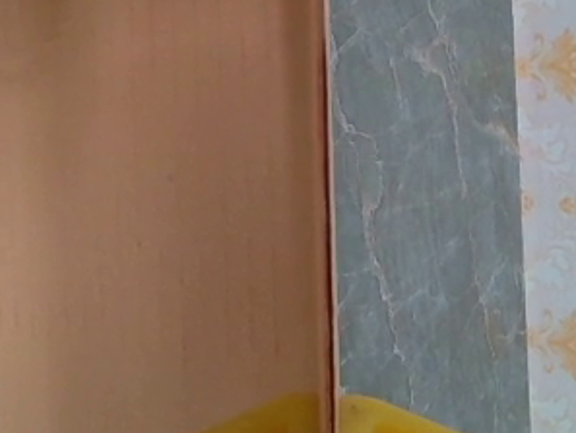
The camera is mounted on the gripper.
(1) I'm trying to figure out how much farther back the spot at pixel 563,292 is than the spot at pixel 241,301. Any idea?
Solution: Estimated 239 millimetres.
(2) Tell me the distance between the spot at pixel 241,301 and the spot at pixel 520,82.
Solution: I get 278 millimetres.
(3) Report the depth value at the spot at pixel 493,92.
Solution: Close to 357 millimetres.
